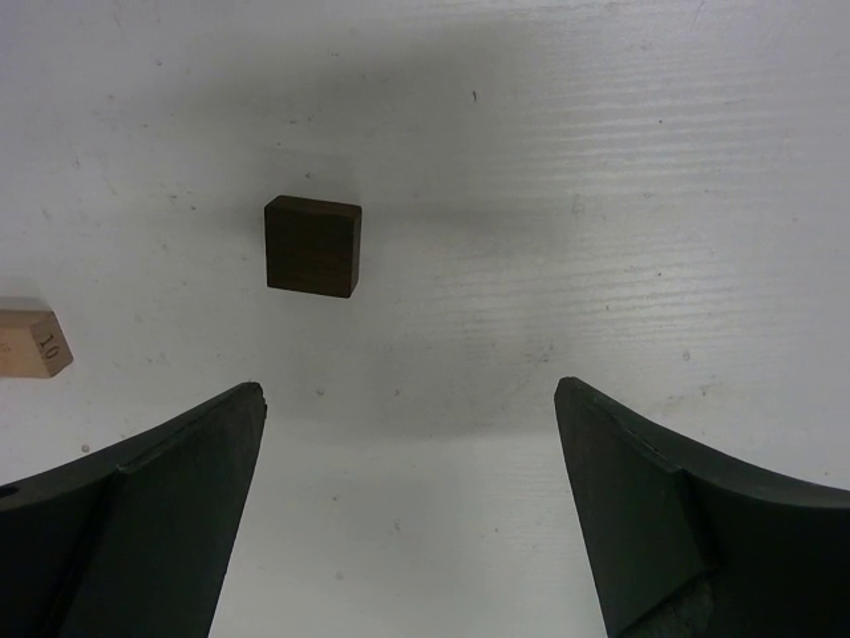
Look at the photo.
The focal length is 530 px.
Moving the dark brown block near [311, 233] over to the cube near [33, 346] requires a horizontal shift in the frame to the left.
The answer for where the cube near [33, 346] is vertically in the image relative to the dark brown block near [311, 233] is down.
